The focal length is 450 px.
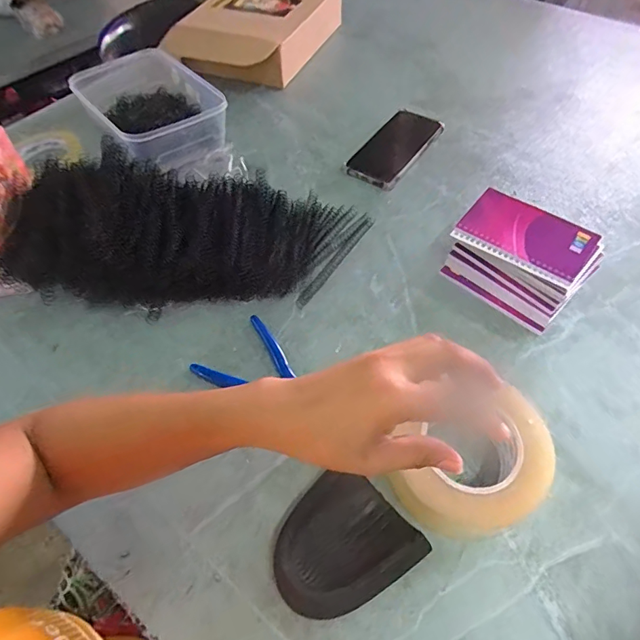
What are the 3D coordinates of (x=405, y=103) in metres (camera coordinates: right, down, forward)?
(0.141, -0.357, 0.744)

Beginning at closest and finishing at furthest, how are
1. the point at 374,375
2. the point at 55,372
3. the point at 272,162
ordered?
the point at 374,375 → the point at 55,372 → the point at 272,162

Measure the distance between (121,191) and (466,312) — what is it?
0.449m

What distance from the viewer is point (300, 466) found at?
0.407m

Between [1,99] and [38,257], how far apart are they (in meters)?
1.473

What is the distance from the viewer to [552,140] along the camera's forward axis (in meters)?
0.689

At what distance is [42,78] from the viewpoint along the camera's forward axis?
1.519 meters

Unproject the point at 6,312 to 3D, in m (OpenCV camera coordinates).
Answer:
(-0.383, -0.010, 0.552)

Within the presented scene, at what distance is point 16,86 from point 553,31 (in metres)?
1.618

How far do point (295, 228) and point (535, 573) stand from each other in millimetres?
439

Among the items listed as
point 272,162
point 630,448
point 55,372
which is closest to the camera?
point 630,448

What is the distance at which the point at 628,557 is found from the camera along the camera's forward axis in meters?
0.363

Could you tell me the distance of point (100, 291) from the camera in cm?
53.5

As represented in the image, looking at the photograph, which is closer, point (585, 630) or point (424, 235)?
point (585, 630)

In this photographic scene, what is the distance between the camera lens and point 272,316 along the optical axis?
51.4cm

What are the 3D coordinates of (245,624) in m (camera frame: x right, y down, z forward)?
(-0.058, 0.236, 0.351)

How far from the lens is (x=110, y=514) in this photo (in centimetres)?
39.9

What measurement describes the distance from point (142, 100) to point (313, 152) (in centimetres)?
39.1

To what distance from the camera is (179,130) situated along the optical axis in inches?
24.99

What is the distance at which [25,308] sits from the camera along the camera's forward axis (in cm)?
55.2

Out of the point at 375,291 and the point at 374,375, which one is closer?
the point at 374,375

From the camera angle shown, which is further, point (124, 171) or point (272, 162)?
point (272, 162)

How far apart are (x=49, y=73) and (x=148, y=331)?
144.9 centimetres
